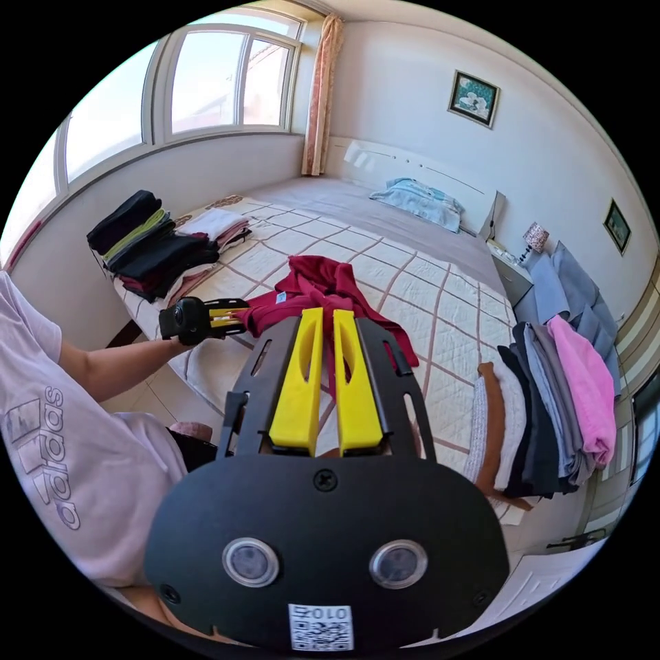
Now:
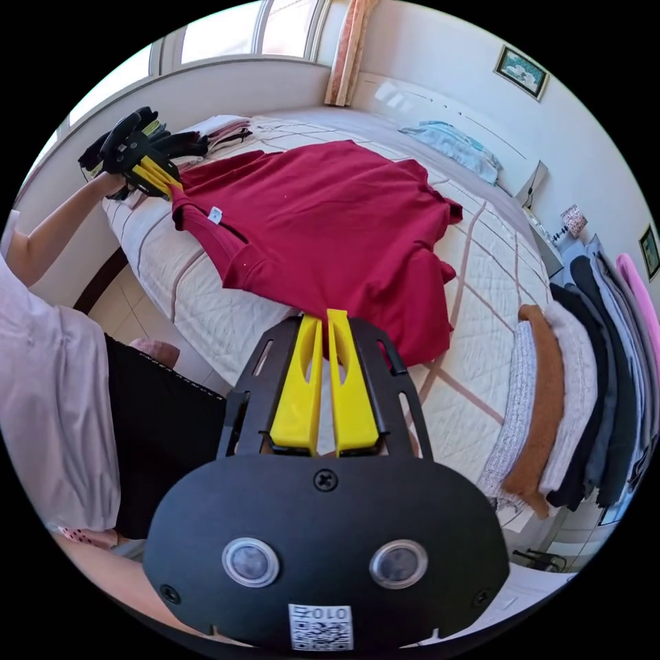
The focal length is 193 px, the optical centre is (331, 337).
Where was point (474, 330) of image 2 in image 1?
[440, 397]
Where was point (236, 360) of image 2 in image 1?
hidden
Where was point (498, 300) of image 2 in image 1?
[460, 365]
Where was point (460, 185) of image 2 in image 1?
[427, 255]
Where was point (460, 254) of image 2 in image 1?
[428, 337]
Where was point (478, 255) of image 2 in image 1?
[442, 331]
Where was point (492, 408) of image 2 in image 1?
[458, 445]
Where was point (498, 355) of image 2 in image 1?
[460, 408]
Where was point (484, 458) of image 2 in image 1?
hidden
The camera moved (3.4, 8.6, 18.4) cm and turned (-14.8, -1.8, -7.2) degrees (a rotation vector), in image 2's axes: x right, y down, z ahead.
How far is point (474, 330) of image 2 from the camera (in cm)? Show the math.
In image 1: (440, 397)
Lens distortion: too large to triangulate
Depth by eye: about 28.5 cm
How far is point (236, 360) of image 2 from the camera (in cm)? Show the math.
In image 1: hidden, so can't triangulate
Depth by eye: about 25.6 cm
